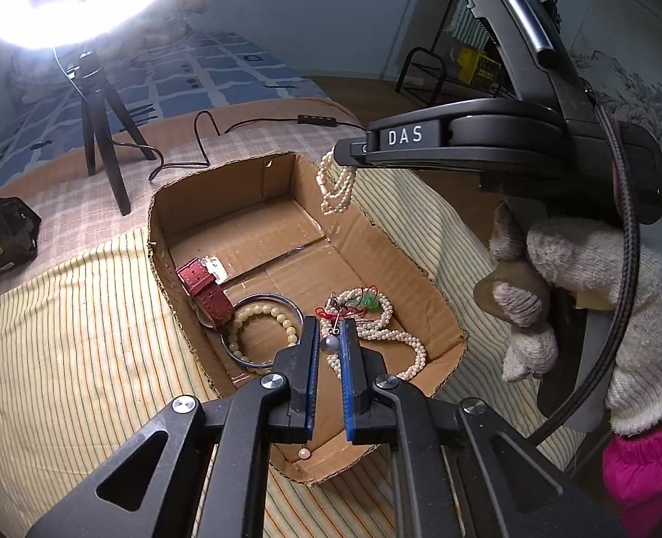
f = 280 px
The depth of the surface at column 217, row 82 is 55.8 centimetres.
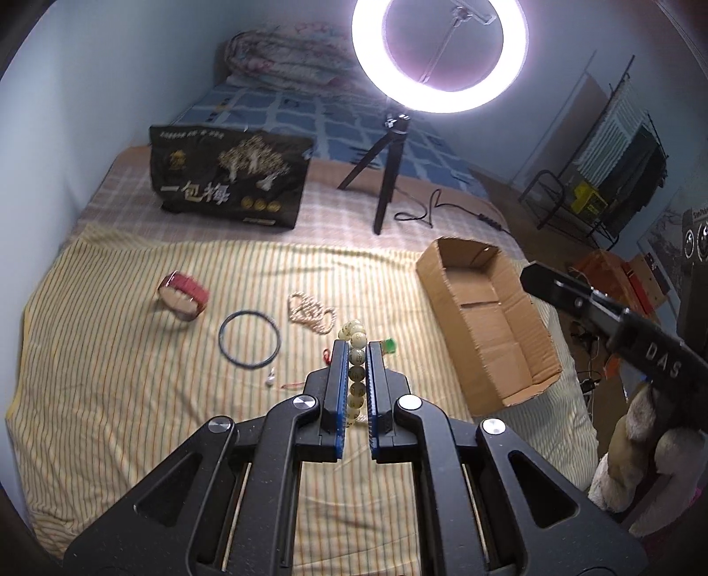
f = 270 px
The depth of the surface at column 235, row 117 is 63.5 centimetres.
